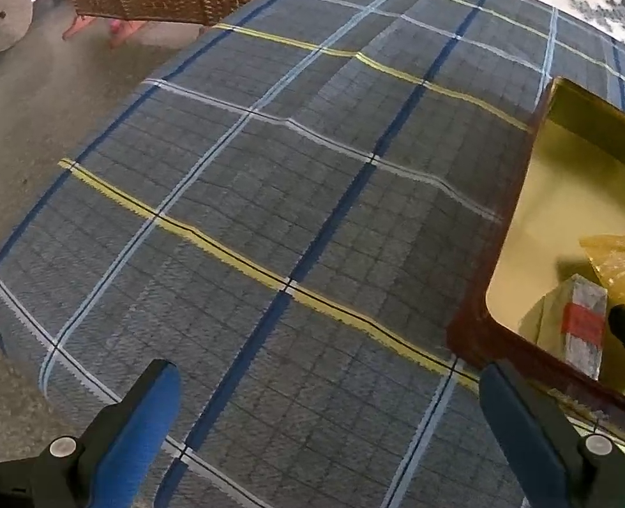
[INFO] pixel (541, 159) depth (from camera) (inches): 10
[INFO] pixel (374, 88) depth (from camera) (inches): 12
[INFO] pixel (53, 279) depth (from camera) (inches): 9
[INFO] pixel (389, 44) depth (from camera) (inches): 13
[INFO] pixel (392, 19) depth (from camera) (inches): 14
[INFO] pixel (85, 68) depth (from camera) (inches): 55
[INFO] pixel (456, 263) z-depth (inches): 9
